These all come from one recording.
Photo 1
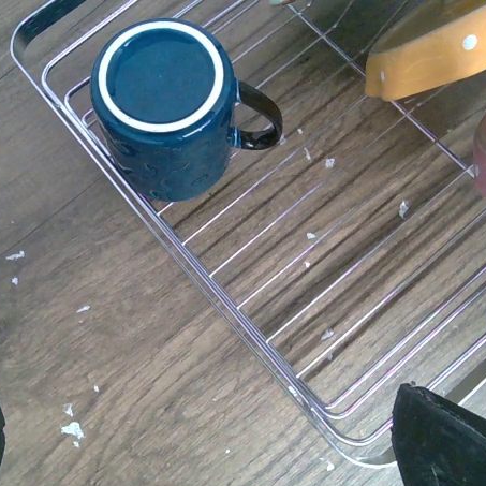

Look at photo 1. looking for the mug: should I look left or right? left
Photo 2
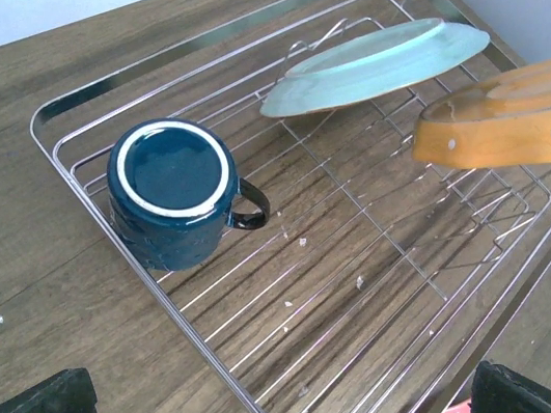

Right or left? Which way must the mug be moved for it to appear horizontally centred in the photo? right
